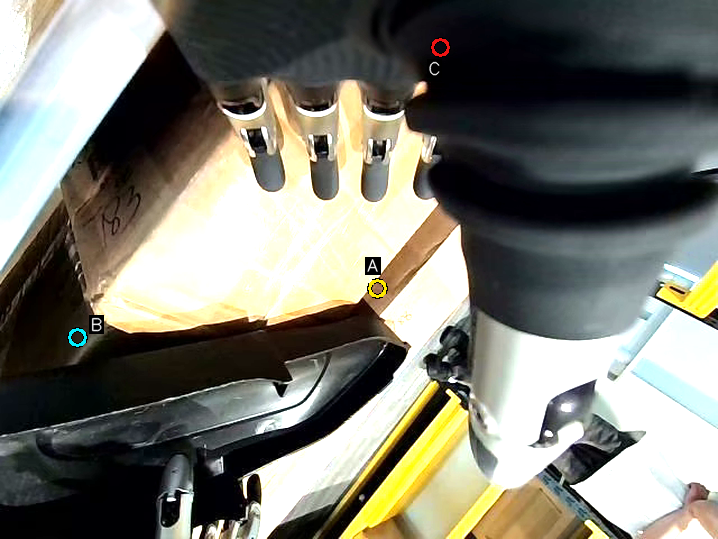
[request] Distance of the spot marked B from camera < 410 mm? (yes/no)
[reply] Yes
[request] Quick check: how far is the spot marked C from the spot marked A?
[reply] ~290 mm
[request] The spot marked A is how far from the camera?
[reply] ~341 mm
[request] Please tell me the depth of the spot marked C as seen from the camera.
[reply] ~55 mm
